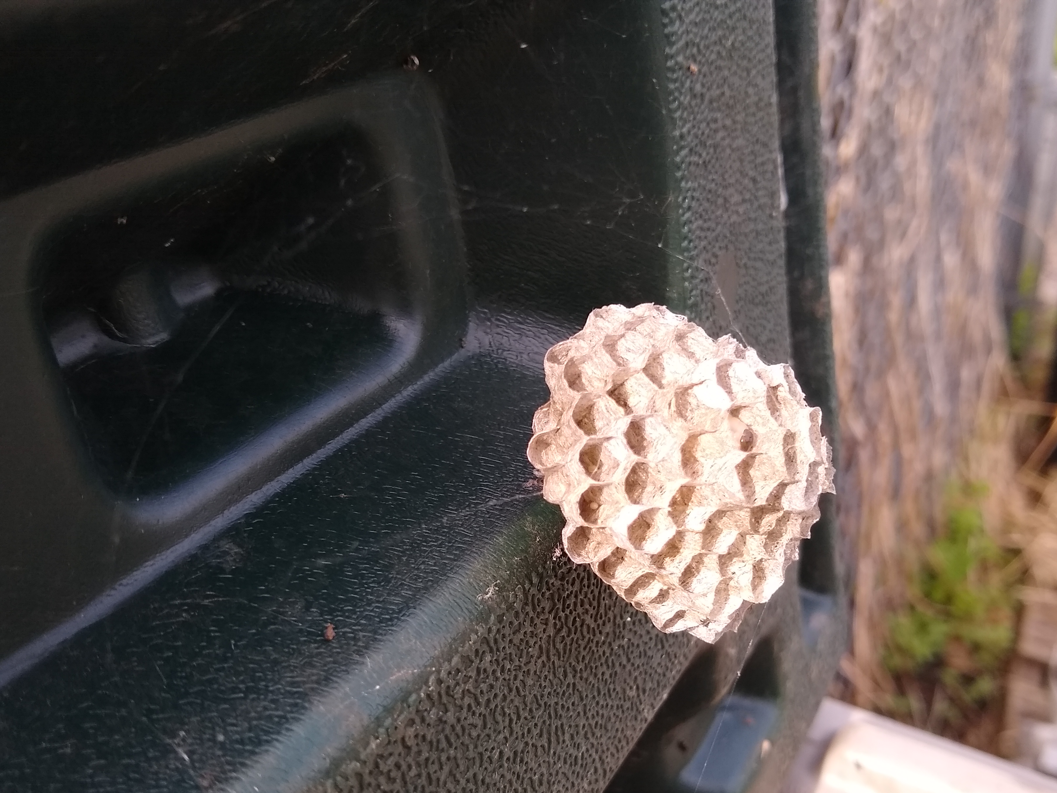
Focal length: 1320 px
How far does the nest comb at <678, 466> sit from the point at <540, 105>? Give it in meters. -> approx 0.071 meters
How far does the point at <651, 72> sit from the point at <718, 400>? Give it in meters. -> approx 0.059 meters
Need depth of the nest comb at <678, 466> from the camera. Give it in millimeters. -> I'd say 194 millimeters.
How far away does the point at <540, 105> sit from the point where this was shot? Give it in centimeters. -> Roughly 22.2 centimeters.
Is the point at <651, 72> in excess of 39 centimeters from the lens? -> no
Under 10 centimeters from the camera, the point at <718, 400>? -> no
